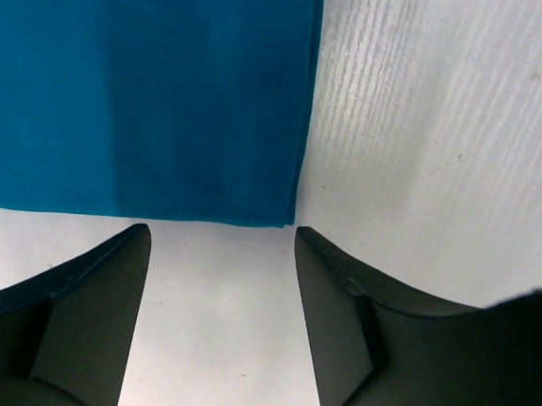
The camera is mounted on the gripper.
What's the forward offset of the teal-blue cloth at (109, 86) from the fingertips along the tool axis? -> approx. 31 mm
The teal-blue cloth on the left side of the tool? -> yes
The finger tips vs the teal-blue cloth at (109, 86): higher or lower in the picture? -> lower
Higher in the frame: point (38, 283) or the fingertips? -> the fingertips
